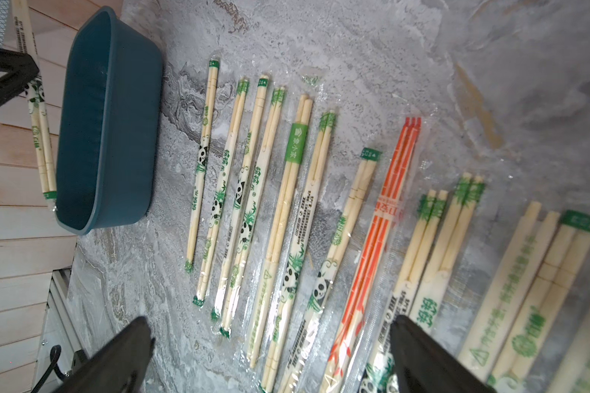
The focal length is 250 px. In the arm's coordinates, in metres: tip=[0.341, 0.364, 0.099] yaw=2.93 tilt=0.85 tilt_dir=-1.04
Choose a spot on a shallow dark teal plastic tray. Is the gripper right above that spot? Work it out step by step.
Shallow dark teal plastic tray: at (112, 87)
Spot straight below the gripper: (354, 290)
Error right in the picture ≈ -0.221 m
Error up in the picture ≈ 0.164 m
Picture right, in the arm's axes = (cos(yaw), sin(yaw)) = (cos(2.93), sin(2.93)) = (-0.978, 0.210)
Picture up, in the arm's axes = (-sin(yaw), cos(yaw)) = (-0.210, -0.978)
Move = error right × picture right + error up × picture up = -0.221 × (-0.978, 0.210) + 0.164 × (-0.210, -0.978) = (0.182, -0.207) m
Target = tip + move = (0.341, 0.364) + (0.182, -0.207) = (0.523, 0.157) m
Distance to move = √(0.182² + (-0.207)²) = 0.276 m
Lined up (within 0.02 m)? 0.276 ≥ 0.02, so no
